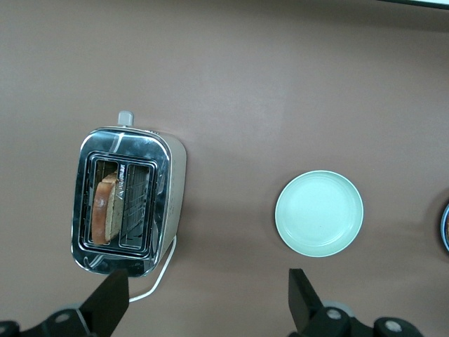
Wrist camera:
What does the pale mint-green plate measure across? No need to be exact. Spell it out.
=> twenty centimetres
ok so the pale mint-green plate and the toaster, which one is further away from the camera in this shot
=> the pale mint-green plate
